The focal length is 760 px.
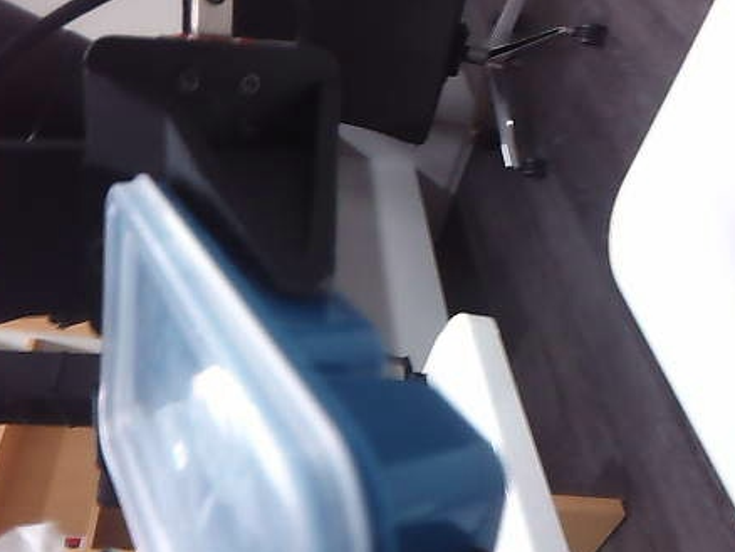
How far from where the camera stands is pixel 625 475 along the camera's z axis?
1.541 metres

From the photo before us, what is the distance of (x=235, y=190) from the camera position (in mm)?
154

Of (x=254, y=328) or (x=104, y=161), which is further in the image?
(x=104, y=161)

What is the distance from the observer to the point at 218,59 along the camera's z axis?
18.7 cm

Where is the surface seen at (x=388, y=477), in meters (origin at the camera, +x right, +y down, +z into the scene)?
(0.003, 0.025, 0.094)

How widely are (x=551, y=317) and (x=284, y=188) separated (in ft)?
5.893

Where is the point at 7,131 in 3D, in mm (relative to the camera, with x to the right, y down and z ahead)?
(-113, -45, 240)

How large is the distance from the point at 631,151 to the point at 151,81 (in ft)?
5.206

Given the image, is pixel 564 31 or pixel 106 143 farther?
pixel 564 31

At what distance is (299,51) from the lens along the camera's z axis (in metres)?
0.195

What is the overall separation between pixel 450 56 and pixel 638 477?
1108 millimetres

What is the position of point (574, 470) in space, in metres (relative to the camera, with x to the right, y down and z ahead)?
(0.465, 0.436, 1.727)

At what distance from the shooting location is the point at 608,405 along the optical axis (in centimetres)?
162.4

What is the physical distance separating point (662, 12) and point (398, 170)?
4.199 feet

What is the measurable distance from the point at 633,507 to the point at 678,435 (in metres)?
0.200

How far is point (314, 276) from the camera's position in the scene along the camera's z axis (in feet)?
0.449

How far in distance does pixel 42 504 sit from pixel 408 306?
1.961m

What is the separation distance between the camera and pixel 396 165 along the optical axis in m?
2.770

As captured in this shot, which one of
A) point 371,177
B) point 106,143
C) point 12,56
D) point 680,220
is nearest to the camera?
point 106,143

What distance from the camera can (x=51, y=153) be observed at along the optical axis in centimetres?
20.9

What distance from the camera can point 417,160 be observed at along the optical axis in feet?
8.925

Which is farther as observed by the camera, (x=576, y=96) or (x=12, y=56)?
(x=576, y=96)

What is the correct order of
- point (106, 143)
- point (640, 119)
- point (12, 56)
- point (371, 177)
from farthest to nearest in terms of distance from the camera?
point (371, 177)
point (640, 119)
point (12, 56)
point (106, 143)
